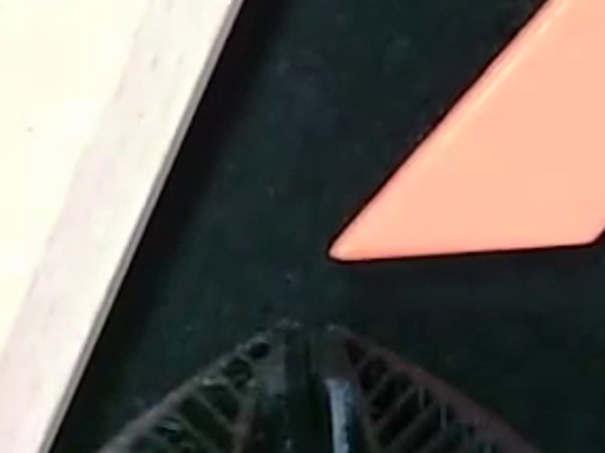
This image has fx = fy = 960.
Prompt: How far do you reckon the orange parallelogram at (578, 113) is from the surface at (254, 43), in millimeters?
Response: Approx. 45 mm.

Prompt: What's the distance to the surface at (508, 375) from the camera position, in millimeters?
Response: Approx. 137 mm.

Prompt: what is distance between the surface at (449, 233) and the surface at (508, 288)
(Unit: millimeters)
Response: Approx. 14 mm.

Prompt: Determine whether the orange parallelogram at (578, 113) is positioned at a distance of less than 310 mm from the camera.
Response: Yes.

Prompt: What depth would a depth sensor at the camera report for the surface at (422, 272), in millimeters?
Response: Approx. 136 mm.

